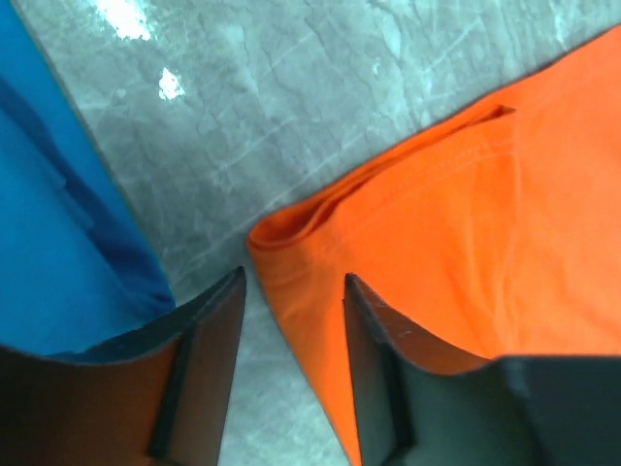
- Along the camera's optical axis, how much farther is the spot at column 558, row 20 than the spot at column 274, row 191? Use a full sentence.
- The extra depth of the spot at column 558, row 20 over the spot at column 274, row 191 is 3.3 cm.
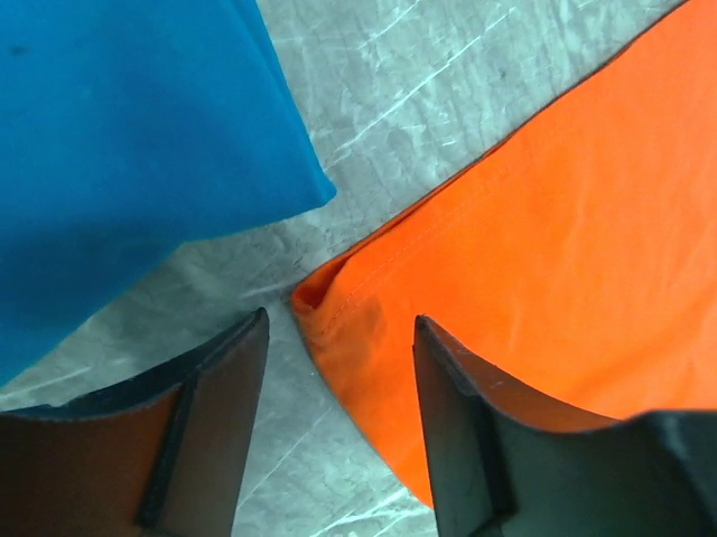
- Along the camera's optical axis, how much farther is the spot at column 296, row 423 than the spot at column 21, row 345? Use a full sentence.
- The extra depth of the spot at column 296, row 423 over the spot at column 21, row 345 is 7.7 cm.
